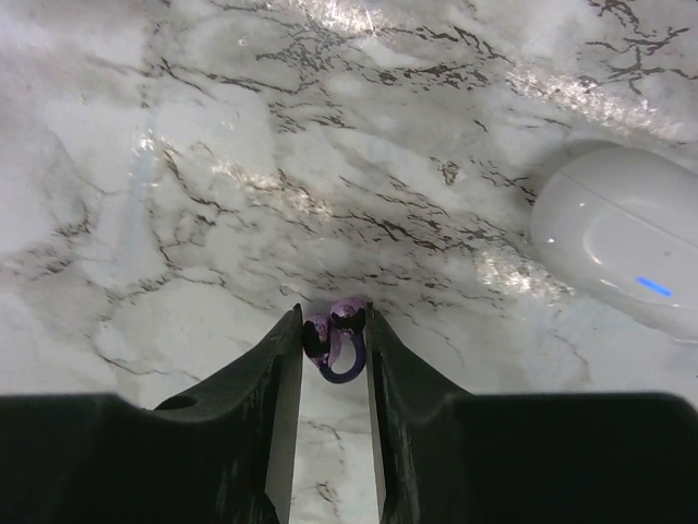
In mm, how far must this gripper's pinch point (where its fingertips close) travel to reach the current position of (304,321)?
15

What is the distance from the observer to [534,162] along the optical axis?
12.5 centimetres

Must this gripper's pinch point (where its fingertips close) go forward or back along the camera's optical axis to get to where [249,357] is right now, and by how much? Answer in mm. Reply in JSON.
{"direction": "back", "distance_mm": 48}

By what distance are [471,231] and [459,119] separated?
35mm

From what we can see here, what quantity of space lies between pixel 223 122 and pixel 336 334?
81mm

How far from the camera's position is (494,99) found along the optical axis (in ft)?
0.395

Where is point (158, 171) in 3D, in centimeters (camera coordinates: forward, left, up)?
(14.5, 6.6, 3.2)

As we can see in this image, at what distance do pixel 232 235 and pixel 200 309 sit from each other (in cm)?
3.6

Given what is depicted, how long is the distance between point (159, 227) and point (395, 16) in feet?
0.344

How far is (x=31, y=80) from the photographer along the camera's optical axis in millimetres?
140

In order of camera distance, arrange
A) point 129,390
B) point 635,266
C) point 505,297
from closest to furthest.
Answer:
point 635,266 < point 505,297 < point 129,390

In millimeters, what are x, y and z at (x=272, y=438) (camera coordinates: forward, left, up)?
(86, 16, -35)

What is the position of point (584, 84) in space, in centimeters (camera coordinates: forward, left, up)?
(11.5, -6.3, 4.9)

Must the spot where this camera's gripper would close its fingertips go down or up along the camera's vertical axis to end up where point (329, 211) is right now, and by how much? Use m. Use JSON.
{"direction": "up", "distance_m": 0.037}

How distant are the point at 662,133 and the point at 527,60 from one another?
43mm

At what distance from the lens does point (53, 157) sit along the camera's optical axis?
0.150 m

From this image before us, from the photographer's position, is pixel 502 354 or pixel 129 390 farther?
pixel 129 390

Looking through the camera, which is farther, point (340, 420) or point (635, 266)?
point (340, 420)

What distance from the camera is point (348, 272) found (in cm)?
14.9

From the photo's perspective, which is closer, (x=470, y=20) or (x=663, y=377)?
(x=470, y=20)

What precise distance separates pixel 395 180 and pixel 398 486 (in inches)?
3.68

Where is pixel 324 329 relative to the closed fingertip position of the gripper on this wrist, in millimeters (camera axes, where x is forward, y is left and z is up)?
(4, 4, -3)

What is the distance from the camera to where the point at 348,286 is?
151mm

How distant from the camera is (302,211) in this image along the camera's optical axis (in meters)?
0.143

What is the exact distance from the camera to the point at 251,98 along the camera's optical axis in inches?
5.16

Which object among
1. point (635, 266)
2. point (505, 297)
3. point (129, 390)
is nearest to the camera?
point (635, 266)

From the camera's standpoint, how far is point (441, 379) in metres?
0.087
